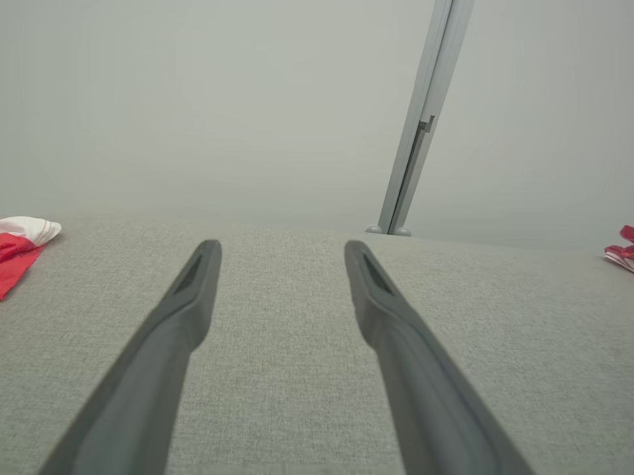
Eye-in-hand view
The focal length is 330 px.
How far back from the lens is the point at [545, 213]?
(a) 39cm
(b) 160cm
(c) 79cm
c
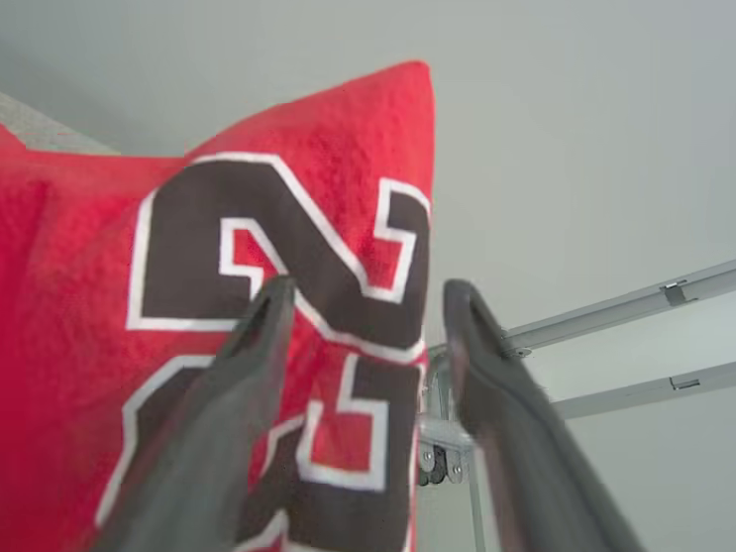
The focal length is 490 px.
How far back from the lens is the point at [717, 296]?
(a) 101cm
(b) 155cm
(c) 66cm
c
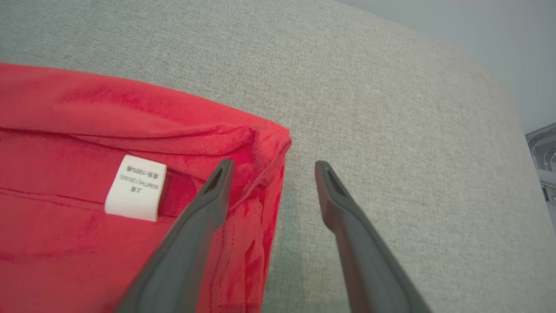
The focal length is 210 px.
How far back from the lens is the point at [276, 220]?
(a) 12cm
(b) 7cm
a
